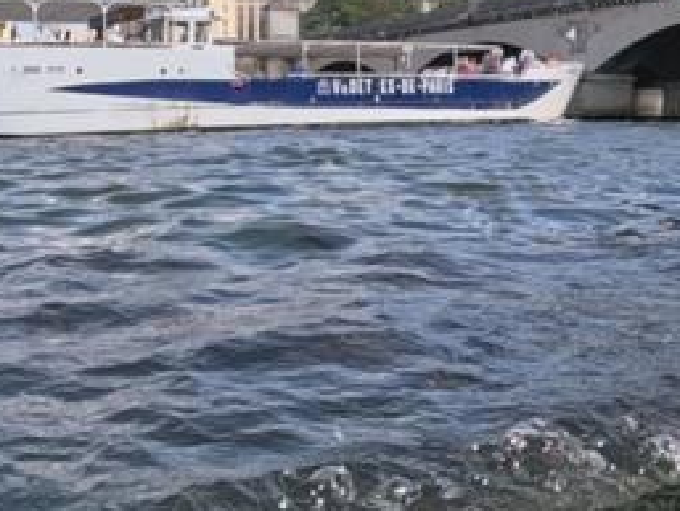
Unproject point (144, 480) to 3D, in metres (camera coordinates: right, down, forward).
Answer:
(-0.77, 0.89, 5.13)

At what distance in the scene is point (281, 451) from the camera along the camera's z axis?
17.9 ft

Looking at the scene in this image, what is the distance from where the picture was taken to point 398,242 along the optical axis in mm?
11827

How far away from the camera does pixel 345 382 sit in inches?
260

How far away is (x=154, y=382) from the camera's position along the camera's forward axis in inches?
264

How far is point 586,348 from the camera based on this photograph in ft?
23.8

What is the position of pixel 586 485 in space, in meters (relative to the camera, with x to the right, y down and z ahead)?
(0.97, 0.90, 5.06)

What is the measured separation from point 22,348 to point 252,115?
36.6m

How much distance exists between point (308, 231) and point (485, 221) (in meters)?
2.26

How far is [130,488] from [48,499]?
0.31 metres

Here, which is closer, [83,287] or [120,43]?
[83,287]

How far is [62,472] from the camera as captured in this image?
527cm

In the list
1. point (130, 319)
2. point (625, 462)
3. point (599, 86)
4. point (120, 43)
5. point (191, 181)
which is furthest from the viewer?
point (599, 86)

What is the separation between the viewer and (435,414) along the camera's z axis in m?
5.97

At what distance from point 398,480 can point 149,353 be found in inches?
105

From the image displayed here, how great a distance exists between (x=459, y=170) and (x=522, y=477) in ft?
56.4

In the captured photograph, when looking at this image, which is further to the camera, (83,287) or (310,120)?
(310,120)

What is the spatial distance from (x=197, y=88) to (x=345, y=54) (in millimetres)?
23854

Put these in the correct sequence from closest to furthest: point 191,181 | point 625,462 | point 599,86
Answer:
point 625,462 < point 191,181 < point 599,86

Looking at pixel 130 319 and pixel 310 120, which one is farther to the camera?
pixel 310 120

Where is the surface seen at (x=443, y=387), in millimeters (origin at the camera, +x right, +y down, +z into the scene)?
(516, 660, 6468)

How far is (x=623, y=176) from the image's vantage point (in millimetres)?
20896

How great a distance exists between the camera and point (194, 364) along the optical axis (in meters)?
7.07
